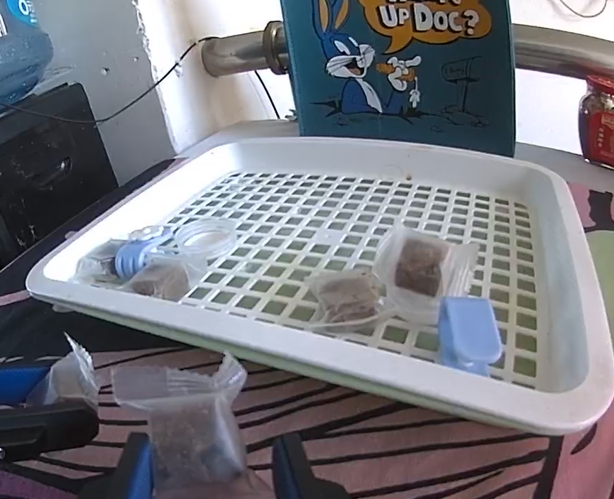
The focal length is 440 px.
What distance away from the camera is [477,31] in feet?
1.28

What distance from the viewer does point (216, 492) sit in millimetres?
99

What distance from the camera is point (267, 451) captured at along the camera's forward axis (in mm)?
158

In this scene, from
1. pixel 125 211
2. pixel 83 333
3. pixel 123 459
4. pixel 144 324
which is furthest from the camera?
pixel 125 211

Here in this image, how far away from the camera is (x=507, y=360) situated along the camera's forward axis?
175 mm

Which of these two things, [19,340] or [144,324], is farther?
[19,340]

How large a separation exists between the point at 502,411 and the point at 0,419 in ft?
0.54

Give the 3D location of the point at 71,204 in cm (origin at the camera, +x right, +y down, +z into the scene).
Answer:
(-29.4, -6.8, 49.6)

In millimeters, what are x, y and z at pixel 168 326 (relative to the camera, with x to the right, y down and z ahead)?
(-58, 32, 174)

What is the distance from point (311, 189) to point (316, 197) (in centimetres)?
1.8

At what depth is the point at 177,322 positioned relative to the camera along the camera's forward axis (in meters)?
0.17

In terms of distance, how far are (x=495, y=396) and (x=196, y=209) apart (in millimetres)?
273

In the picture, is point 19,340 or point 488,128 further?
point 488,128

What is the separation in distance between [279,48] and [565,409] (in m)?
0.56

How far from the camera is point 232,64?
1.978 feet

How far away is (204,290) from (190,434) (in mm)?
143

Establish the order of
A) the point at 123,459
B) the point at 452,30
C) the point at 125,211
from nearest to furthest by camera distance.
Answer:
1. the point at 123,459
2. the point at 125,211
3. the point at 452,30

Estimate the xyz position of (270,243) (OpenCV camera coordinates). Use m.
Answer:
(-0.023, -0.004, 0.282)

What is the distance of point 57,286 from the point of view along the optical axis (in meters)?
0.21

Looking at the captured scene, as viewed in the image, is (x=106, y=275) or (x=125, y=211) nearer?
(x=106, y=275)

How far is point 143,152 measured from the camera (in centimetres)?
58.1

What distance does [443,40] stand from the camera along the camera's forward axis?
417 millimetres

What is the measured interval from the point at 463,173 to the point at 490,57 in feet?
0.56
